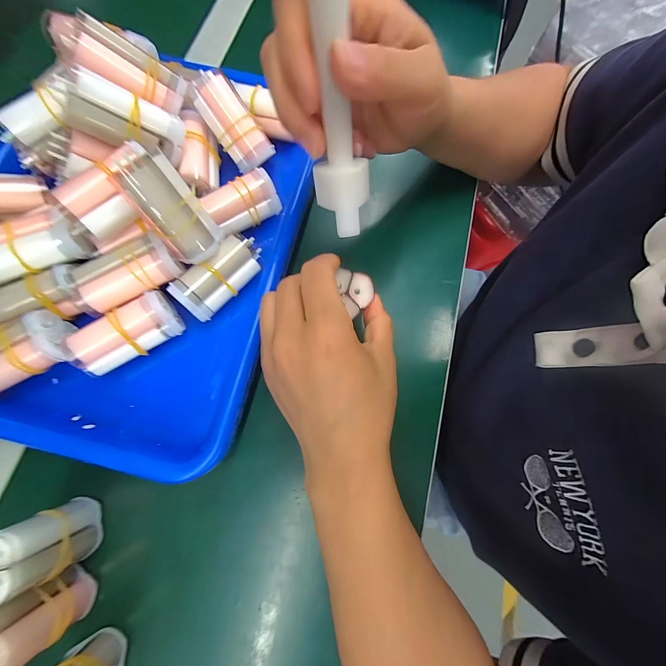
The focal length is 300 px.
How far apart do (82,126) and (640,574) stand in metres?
0.376

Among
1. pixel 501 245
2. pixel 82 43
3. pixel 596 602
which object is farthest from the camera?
pixel 501 245

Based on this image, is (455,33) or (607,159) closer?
(607,159)

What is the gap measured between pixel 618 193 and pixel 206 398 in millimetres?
299

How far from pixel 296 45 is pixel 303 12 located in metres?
0.012

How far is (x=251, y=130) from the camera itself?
0.233 meters

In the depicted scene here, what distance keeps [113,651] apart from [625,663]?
266mm

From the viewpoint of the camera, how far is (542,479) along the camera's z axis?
0.176 meters

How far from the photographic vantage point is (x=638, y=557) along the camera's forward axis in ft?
0.420

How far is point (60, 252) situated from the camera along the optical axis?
19.9 centimetres

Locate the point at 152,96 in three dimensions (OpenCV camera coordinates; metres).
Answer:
(-0.128, -0.168, 0.212)

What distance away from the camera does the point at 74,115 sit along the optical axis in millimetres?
184

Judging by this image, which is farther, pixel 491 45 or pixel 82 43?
pixel 491 45

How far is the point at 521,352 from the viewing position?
0.216 meters

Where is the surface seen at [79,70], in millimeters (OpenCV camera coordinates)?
(-151, -156, 179)

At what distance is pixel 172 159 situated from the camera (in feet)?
0.723

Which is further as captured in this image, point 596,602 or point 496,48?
point 496,48

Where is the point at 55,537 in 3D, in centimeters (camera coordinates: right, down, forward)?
(-16.0, 11.8, 17.5)

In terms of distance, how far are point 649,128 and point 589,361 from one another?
0.456ft

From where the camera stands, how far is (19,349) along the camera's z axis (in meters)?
0.189

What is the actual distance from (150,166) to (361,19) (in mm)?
132

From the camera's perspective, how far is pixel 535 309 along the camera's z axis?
0.703ft

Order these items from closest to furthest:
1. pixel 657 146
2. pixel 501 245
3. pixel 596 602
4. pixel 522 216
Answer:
1. pixel 596 602
2. pixel 657 146
3. pixel 522 216
4. pixel 501 245
